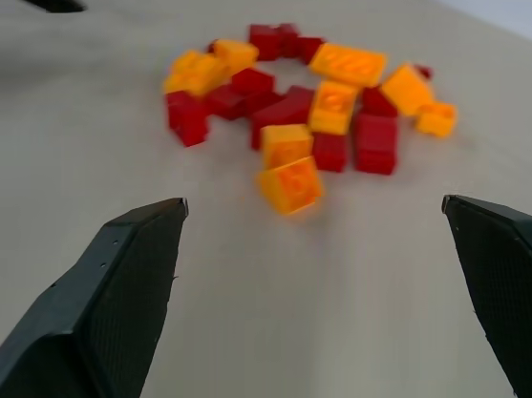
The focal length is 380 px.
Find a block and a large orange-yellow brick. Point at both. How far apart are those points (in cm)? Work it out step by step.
Block: pixel (345, 64), depth ≈ 34.4 cm
Large orange-yellow brick: pixel (287, 143), depth ≈ 26.5 cm
Offset in the image plane ≈ 9.4 cm
Depth offset = 34.4 - 26.5 = 7.9 cm
Total distance = √(offset in the image plane² + depth offset²) = √(9.4² + 7.9²) = 12.3 cm
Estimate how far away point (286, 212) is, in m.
0.25
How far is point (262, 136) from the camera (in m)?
0.28
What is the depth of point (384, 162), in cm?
29.1
